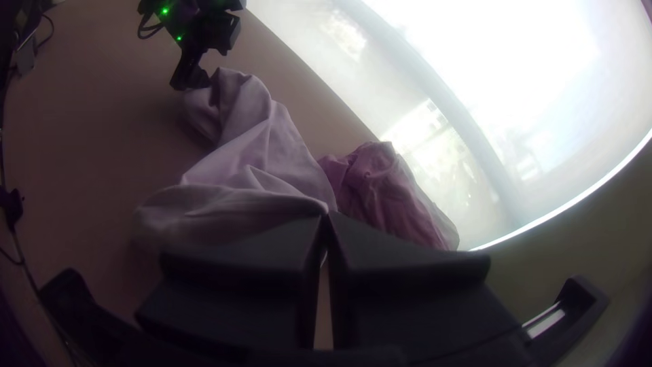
> Where along the depth axis is the spot at pixel (x=188, y=130), counting from the camera?
Around 32.7 cm.
> Can you measure the spot at pixel (x=369, y=50) to the spot at pixel (x=458, y=158)?
It comes to 45.2 cm.
> How far away from the viewer does the spot at pixel (x=379, y=89) sit?
About 71.8 cm.
